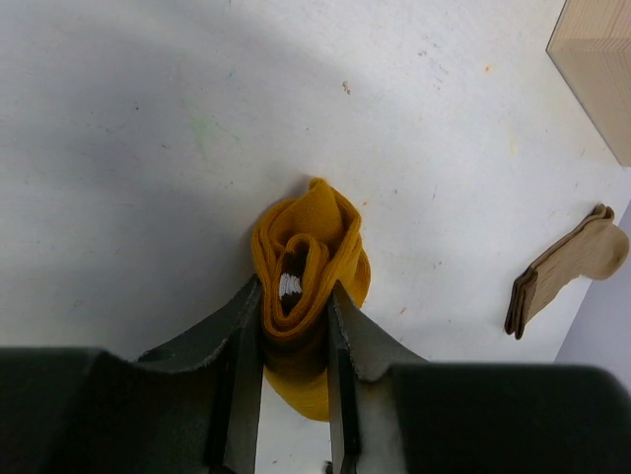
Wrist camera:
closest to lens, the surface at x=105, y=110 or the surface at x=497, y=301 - the surface at x=105, y=110
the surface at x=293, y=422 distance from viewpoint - 22 centimetres
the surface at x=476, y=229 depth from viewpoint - 28 centimetres
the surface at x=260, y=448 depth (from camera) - 21 centimetres
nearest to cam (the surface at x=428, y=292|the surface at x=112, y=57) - the surface at x=112, y=57
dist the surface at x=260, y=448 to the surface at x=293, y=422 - 2 centimetres
